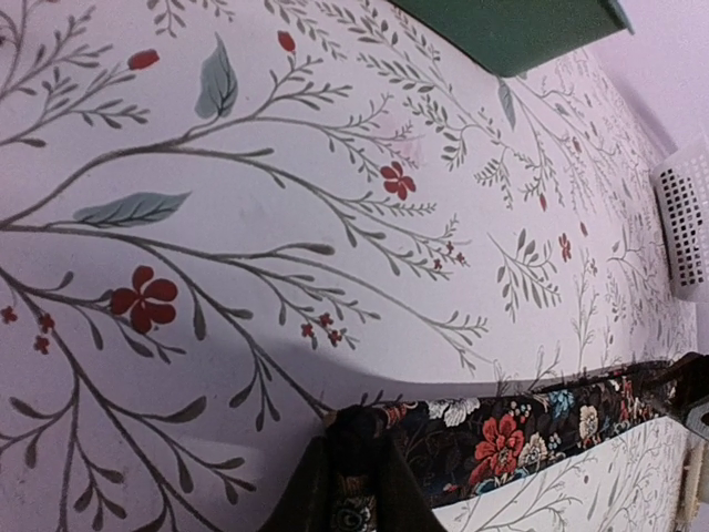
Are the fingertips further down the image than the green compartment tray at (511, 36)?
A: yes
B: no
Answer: A
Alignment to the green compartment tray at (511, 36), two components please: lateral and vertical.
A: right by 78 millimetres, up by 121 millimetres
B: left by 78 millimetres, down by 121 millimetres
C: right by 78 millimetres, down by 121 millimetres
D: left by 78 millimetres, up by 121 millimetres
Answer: A
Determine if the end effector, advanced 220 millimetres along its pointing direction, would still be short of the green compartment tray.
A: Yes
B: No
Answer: B
